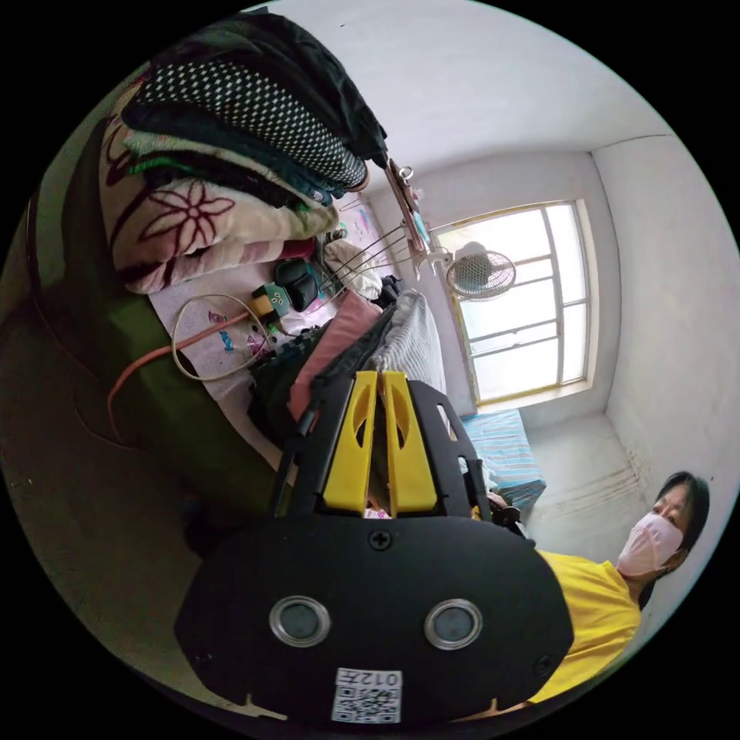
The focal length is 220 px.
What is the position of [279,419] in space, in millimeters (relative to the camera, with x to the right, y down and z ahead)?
(-136, 64, 302)

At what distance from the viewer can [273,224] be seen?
32.7 centimetres

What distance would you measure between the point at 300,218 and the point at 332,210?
0.567ft

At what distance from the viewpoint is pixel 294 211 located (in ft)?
1.227

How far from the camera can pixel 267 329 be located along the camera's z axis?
47.6 centimetres

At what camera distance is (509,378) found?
2.709 meters

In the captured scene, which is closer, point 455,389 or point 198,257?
point 198,257

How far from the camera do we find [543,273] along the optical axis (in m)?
1.853

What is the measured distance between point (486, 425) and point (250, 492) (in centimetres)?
289.7

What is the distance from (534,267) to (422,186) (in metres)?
1.512

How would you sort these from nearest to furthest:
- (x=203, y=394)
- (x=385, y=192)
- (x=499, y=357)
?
(x=203, y=394) < (x=385, y=192) < (x=499, y=357)

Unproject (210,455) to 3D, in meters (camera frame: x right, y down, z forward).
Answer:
(-0.267, 0.131, 0.289)

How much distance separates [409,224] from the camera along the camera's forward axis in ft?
1.938

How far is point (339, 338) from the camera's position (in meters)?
0.348

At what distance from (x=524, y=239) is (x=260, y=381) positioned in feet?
9.132

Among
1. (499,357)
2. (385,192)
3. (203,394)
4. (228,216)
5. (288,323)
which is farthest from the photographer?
(499,357)

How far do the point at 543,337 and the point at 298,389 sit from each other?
120.84 inches

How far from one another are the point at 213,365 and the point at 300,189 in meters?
0.344

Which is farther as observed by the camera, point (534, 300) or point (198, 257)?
point (534, 300)

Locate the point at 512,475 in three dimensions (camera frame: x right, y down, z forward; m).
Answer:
(1.499, 1.057, 1.881)

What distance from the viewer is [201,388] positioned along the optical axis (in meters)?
0.301

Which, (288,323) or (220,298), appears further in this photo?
(288,323)

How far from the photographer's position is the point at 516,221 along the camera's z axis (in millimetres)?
1675
